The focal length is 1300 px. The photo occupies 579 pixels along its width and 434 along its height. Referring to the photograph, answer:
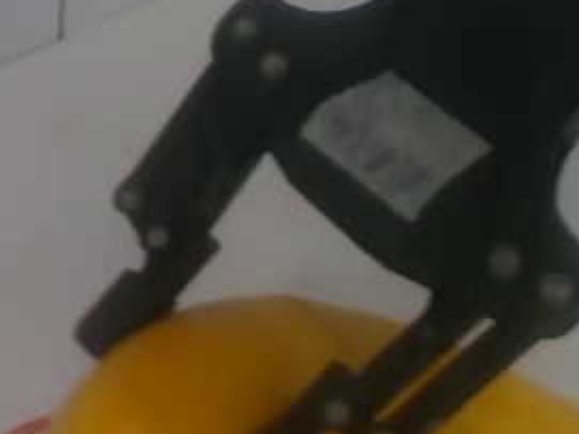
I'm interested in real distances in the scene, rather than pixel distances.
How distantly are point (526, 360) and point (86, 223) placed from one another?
0.181 m

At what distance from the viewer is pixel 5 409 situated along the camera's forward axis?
43.0 cm

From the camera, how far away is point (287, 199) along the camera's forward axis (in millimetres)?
572

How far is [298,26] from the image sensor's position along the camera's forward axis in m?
0.260

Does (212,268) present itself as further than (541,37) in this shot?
Yes

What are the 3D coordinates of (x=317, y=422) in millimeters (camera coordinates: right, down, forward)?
(5, 42, 273)

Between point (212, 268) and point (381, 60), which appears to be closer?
point (381, 60)

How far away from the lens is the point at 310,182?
263mm

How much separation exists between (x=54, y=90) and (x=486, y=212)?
41.3cm

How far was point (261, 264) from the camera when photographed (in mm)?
524

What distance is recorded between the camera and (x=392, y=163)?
257 mm

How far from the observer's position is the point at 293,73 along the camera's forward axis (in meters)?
0.260

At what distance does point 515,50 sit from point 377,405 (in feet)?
0.251

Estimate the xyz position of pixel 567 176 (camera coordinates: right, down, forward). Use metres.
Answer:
(0.129, -0.020, 0.623)

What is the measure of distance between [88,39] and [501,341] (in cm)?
47.0

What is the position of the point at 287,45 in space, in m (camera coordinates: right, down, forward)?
(0.000, -0.034, 0.260)

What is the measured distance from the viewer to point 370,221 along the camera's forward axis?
0.849 feet

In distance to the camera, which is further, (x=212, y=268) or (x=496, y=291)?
(x=212, y=268)

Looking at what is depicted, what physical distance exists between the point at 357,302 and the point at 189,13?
28.2cm

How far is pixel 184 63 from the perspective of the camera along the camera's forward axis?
0.678 m

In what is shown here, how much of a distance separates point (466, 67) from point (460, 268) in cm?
3.8
